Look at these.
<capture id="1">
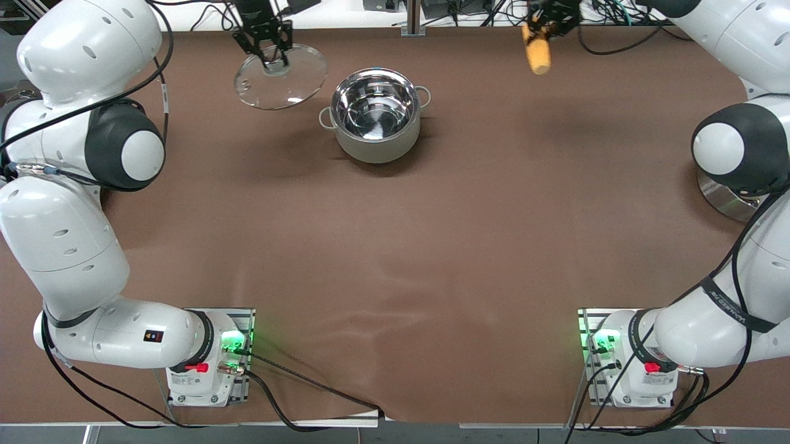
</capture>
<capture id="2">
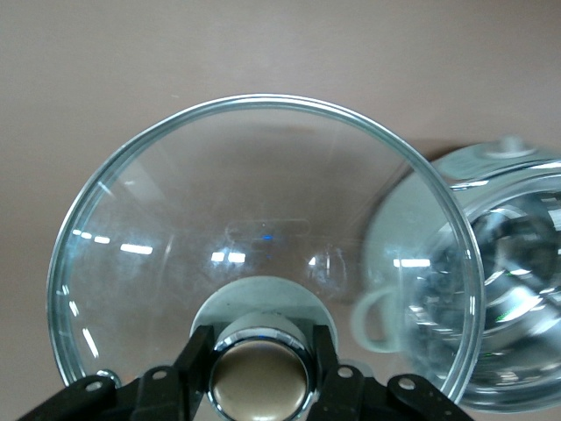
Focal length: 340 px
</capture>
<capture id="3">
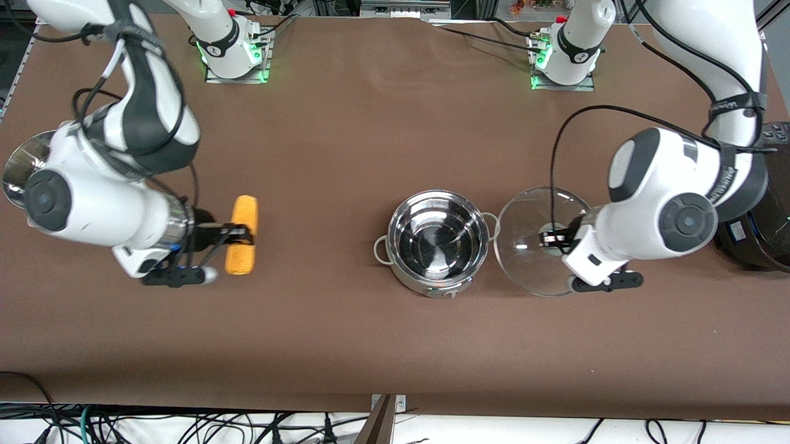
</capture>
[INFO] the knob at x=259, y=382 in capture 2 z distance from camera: 5.0 in
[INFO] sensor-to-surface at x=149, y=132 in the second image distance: 7.3 in
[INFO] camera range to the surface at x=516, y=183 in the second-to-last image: 10.4 in
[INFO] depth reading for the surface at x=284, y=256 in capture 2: 13.4 in
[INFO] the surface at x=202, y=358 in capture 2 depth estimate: 5.3 in
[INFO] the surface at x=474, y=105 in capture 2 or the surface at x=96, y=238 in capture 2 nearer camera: The surface at x=96, y=238 in capture 2
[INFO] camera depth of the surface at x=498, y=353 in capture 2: 14.2 in
